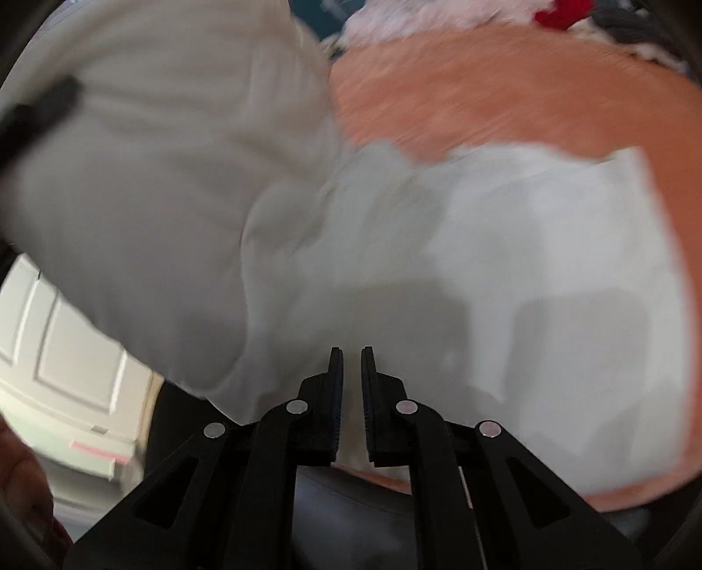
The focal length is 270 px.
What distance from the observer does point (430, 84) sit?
1.375 feet

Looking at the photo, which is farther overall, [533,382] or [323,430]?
[533,382]

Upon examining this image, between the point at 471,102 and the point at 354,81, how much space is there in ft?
1.496

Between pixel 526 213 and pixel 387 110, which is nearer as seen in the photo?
pixel 526 213

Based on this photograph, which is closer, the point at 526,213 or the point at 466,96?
the point at 526,213

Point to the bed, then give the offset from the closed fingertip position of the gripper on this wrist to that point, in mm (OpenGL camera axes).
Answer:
[505,97], offset (248, 340, -173)

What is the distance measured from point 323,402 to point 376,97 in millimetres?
601

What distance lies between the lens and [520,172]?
19.2cm

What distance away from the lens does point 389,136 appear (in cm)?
36.8

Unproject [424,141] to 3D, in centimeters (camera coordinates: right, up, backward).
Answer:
(10.1, 19.7, -32.4)

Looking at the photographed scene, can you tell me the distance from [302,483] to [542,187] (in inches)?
13.69

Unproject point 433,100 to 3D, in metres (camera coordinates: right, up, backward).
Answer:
(0.146, 0.324, -0.377)

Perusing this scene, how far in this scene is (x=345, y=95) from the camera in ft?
1.858

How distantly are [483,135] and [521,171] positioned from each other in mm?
129

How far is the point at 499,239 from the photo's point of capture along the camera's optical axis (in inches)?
6.76

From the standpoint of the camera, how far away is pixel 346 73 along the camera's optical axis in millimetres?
717

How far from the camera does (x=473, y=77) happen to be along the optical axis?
14.72 inches

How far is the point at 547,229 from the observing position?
160mm
